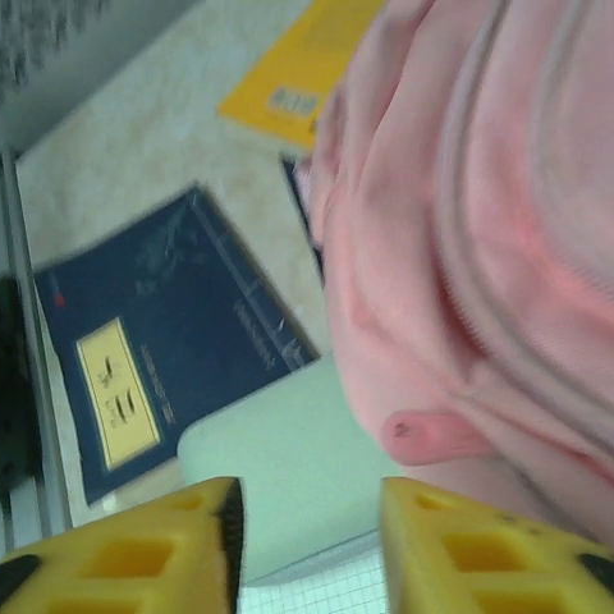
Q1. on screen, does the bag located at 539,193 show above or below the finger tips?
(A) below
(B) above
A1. B

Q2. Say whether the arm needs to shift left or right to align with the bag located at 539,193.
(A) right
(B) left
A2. A

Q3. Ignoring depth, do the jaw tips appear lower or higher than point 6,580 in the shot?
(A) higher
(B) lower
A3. A

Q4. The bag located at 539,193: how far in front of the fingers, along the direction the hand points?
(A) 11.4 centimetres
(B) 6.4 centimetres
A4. B

